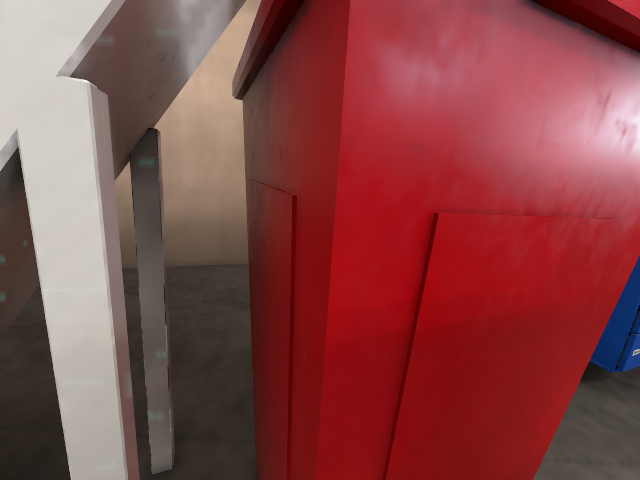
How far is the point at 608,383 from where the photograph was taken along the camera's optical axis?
4.132 feet

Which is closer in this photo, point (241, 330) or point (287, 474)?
point (287, 474)

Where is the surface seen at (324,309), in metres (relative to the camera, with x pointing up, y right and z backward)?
(-0.057, 0.004, -0.232)

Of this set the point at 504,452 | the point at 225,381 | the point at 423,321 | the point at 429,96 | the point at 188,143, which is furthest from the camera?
the point at 188,143

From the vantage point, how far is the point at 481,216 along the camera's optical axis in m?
0.250

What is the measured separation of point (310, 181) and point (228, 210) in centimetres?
211.8

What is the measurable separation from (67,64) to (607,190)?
1.756 ft

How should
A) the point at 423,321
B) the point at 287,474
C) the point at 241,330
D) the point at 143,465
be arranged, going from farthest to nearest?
the point at 241,330
the point at 143,465
the point at 287,474
the point at 423,321

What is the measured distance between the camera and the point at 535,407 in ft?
1.342

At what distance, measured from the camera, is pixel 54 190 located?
234mm

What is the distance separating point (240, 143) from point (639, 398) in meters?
2.571

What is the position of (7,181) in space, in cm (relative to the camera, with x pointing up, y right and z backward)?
(5.0, -26.6, -24.1)

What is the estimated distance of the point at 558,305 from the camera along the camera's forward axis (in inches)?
13.61

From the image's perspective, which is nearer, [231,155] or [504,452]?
[504,452]

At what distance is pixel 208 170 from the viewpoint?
2.106 m

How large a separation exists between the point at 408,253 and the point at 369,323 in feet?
0.228

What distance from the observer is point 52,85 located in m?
0.218

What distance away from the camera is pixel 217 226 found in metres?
2.229

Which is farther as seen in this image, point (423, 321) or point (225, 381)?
point (225, 381)

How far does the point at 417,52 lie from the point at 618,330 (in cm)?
140.4

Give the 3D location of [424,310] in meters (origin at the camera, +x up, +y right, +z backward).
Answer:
(-0.065, 0.096, -0.260)

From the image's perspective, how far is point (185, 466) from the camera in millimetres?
767

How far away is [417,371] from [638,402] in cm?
158.3
